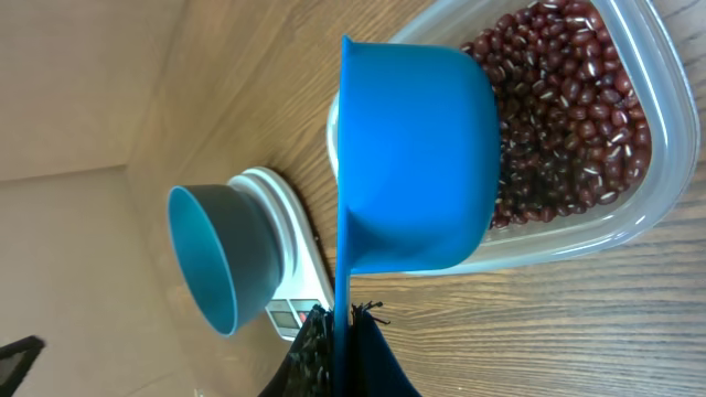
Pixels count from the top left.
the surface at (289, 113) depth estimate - 37.0 cm
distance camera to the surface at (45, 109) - 61.9 cm
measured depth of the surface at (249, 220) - 34.7 cm
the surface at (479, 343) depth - 26.4 cm
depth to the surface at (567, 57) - 14.2 cm
